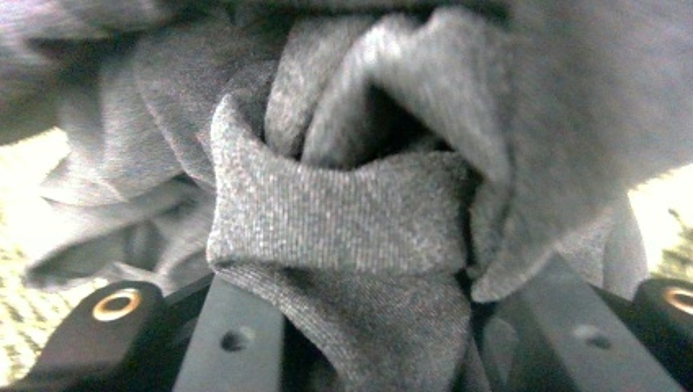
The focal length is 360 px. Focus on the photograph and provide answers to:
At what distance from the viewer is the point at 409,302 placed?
64 mm

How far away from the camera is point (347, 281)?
0.064 meters

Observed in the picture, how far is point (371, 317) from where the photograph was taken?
0.209ft

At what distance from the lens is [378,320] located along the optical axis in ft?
0.209

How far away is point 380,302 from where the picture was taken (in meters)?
0.064

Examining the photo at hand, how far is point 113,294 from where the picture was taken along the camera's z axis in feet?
0.212

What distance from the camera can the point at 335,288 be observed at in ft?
0.208

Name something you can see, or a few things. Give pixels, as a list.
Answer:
- grey garment (344,213)
